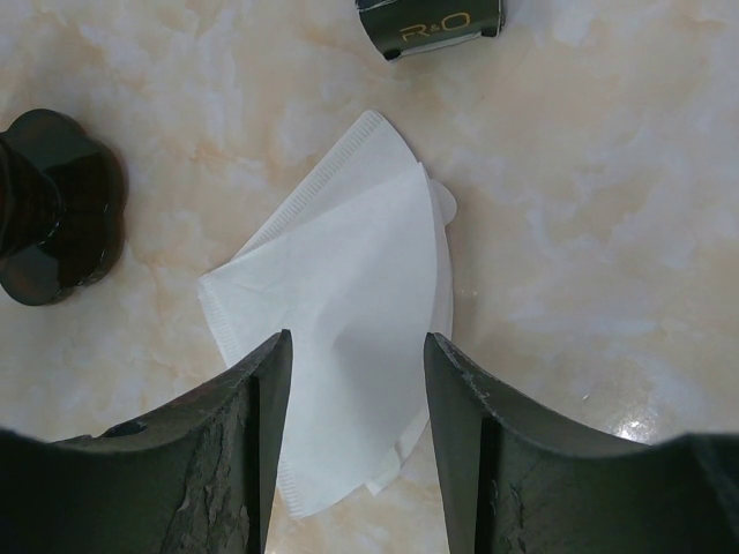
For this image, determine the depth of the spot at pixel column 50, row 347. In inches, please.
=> 9.4 inches.
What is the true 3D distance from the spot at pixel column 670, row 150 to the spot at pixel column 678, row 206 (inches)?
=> 0.8 inches.
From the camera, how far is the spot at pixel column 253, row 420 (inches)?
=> 3.7 inches.
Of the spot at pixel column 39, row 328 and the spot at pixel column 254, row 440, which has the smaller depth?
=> The spot at pixel column 254, row 440.
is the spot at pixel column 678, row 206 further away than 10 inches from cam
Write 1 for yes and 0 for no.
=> 0
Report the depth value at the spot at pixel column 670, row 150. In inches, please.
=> 6.3 inches.
